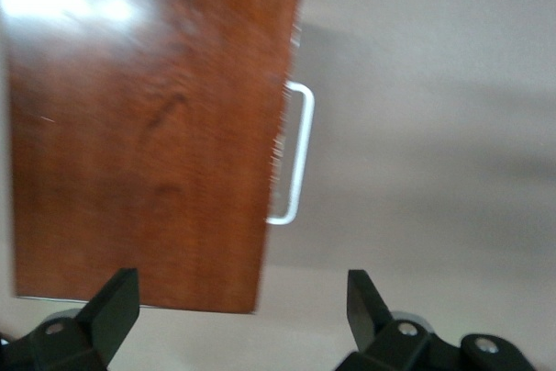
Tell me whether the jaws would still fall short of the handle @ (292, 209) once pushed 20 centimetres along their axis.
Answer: Yes.
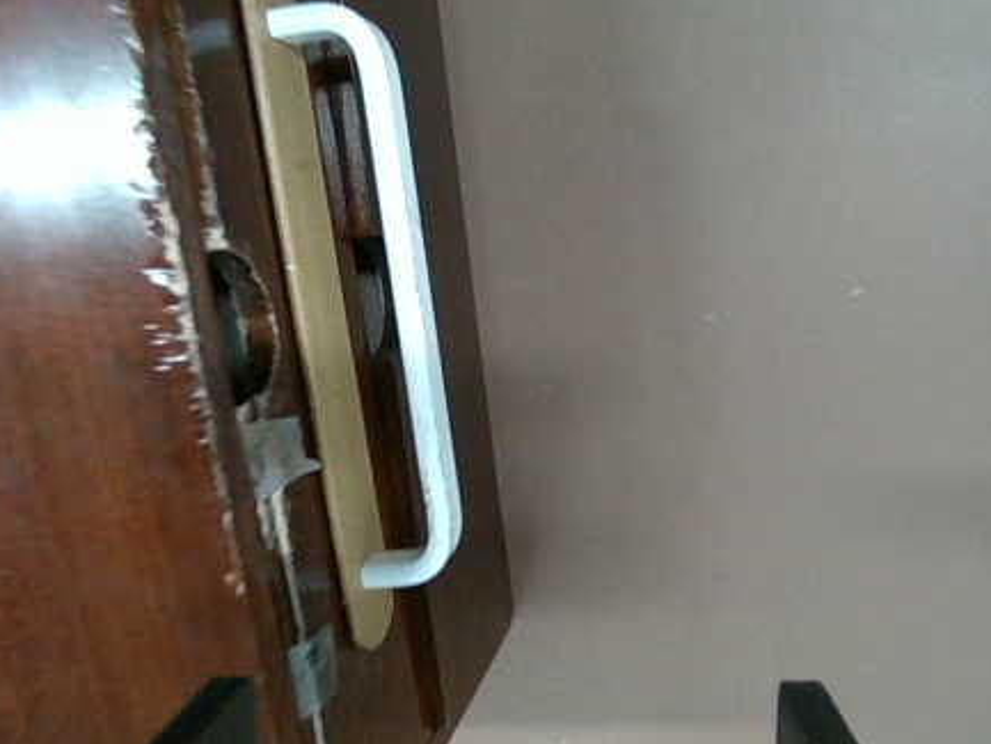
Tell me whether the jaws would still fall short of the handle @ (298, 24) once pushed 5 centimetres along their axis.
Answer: Yes.
